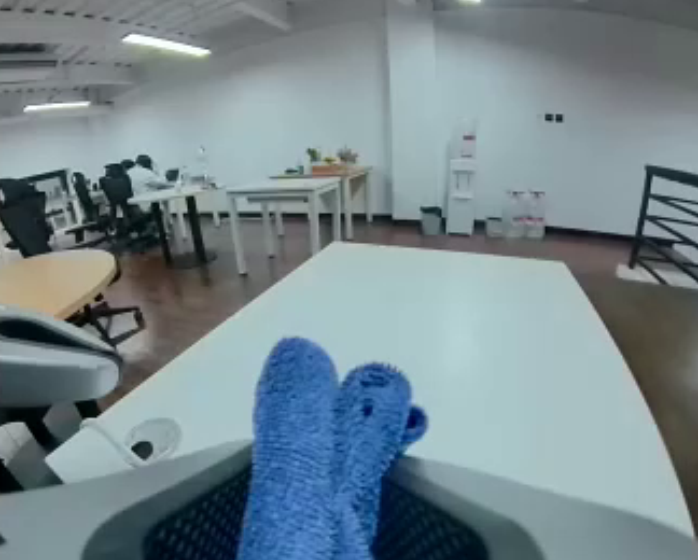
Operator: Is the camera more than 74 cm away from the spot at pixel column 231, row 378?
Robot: no
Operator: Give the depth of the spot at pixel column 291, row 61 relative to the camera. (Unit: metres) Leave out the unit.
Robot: 3.570
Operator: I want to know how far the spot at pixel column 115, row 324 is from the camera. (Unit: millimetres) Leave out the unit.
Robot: 1925
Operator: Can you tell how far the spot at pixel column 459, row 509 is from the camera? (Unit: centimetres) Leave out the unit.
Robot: 6.3
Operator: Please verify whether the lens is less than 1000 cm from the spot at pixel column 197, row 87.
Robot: yes
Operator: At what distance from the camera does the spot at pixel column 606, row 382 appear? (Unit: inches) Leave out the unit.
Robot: 13.3
